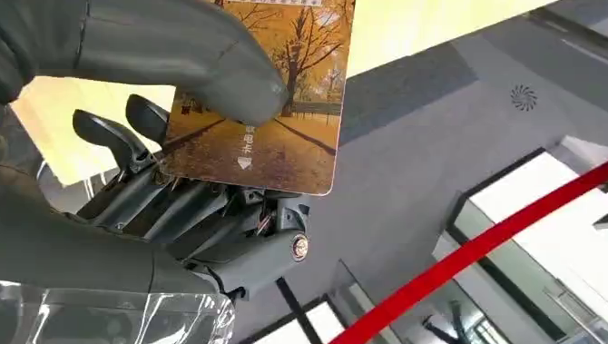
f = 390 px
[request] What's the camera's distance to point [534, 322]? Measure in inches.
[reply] In camera coordinates, point [534, 322] has a depth of 129.8 inches.
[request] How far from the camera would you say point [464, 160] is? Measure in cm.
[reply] The camera sees point [464, 160] at a depth of 293.3 centimeters.
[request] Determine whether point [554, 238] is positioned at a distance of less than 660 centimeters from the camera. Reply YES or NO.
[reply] YES.
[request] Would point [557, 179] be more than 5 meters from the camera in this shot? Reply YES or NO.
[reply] NO.
